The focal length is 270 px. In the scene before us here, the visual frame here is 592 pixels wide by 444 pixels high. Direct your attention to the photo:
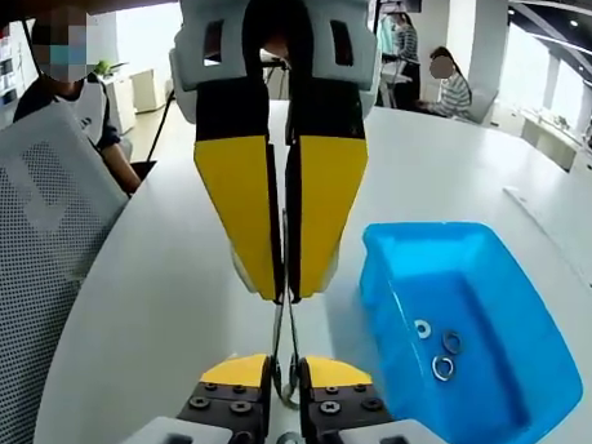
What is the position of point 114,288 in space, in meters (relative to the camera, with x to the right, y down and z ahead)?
(-0.149, 0.053, 0.183)

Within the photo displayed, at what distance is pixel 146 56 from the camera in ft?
10.641

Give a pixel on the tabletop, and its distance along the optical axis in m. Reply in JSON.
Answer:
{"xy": [172, 305], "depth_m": 0.178}

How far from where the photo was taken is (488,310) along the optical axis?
0.569ft

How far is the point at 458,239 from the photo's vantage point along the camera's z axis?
0.632 feet

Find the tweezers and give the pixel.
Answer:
(283, 329)

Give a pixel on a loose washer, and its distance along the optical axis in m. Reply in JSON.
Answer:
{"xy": [289, 443], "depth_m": 0.110}

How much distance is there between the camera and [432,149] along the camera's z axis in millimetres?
475

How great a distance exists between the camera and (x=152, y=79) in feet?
10.176

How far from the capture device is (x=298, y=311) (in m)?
0.183

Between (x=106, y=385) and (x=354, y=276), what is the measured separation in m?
0.201

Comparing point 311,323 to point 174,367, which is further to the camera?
point 311,323

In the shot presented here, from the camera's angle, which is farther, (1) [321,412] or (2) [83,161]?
(2) [83,161]

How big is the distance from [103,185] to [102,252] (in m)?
0.091

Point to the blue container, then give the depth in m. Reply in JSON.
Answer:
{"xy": [506, 358], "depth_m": 0.139}

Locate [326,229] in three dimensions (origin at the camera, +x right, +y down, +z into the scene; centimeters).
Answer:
(0.9, 0.2, 7.5)

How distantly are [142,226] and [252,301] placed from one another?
0.149 meters

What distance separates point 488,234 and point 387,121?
0.475 meters

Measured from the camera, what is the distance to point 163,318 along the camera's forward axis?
0.553 ft

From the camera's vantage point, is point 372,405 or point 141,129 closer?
point 372,405

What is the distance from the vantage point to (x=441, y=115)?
183.4cm
